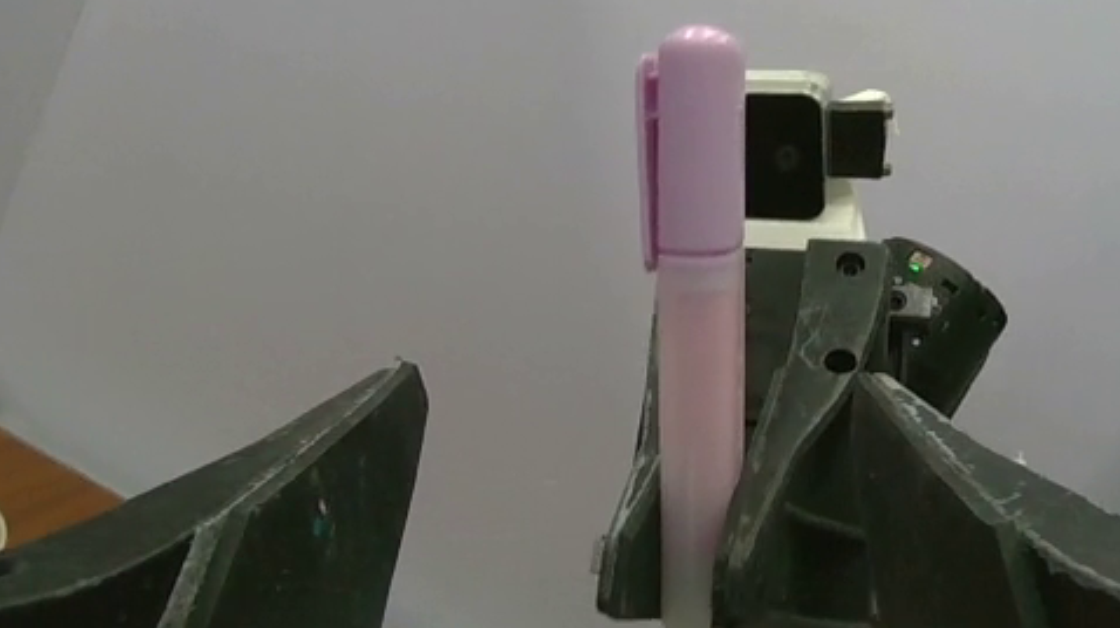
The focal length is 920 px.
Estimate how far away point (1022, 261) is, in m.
0.710
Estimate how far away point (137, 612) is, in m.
0.069
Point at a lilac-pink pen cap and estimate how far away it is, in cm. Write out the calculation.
Pixel: (694, 85)
Opposite edges: (692, 26), (692, 254)
Size in the image = 254 − 26 = 228 px
Real size ≈ 4.0 cm
Depth = focal length × real size / size in the image = 920 × 4.0 / 228 = 16.1 cm
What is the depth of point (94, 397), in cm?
84.9
